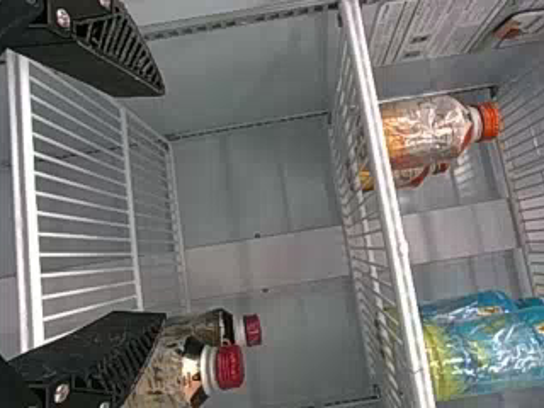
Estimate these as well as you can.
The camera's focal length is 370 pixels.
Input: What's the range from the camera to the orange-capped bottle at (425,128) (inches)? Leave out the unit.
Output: 13.0
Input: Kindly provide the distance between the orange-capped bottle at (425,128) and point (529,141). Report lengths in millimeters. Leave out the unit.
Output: 344
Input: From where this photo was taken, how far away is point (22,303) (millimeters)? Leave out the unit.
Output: 290
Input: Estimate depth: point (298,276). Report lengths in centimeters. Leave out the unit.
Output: 60.7
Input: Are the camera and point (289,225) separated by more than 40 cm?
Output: yes
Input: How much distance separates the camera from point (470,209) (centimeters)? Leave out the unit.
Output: 58.6
